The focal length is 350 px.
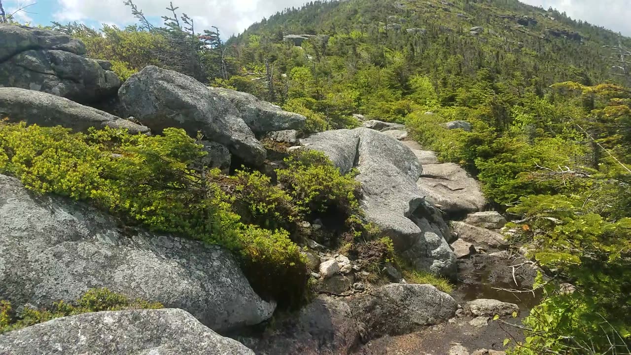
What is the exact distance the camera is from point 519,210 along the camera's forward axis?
19.6ft

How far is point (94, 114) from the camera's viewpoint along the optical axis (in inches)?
348

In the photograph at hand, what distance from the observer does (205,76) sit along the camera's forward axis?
20.2 meters

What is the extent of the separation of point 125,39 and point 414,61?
40333mm

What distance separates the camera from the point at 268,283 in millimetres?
6938

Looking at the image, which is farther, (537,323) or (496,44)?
(496,44)

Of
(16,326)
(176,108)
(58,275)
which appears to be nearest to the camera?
(16,326)

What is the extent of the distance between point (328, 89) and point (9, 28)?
26457 millimetres

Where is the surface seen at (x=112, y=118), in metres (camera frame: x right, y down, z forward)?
(-5.27, -1.54, 9.12)

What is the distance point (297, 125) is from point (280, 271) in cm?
769

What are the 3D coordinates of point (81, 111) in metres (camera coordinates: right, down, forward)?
(-5.80, -1.64, 8.73)

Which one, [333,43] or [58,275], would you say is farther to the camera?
[333,43]

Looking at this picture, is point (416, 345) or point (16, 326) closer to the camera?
point (16, 326)

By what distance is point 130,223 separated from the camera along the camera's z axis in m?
6.09

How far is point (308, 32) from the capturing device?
75.1 m

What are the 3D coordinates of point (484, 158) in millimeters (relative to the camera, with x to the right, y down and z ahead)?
(9415, -1083, 19578)

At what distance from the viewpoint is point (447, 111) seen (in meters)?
32.2

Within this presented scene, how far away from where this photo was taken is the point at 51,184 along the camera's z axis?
5500 millimetres

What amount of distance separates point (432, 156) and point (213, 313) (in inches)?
753

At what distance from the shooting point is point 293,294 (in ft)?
24.0

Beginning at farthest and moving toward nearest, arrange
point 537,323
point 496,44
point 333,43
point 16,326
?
point 496,44
point 333,43
point 537,323
point 16,326

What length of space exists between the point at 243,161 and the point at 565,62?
80698 millimetres

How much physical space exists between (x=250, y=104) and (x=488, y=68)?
44.0 meters
